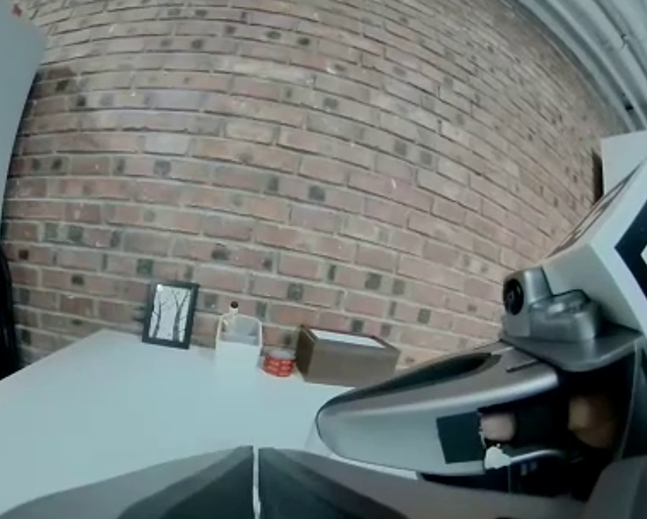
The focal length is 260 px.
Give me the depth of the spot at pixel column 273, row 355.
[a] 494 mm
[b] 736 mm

[a]

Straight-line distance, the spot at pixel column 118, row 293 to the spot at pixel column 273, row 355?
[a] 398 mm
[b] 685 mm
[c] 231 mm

[a]

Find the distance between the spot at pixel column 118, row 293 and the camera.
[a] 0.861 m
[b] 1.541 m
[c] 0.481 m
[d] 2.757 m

[c]

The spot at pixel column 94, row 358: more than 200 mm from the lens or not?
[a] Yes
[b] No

[a]

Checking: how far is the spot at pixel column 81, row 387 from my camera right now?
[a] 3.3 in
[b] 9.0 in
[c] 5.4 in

[b]

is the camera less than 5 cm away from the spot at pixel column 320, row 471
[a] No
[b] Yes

[a]

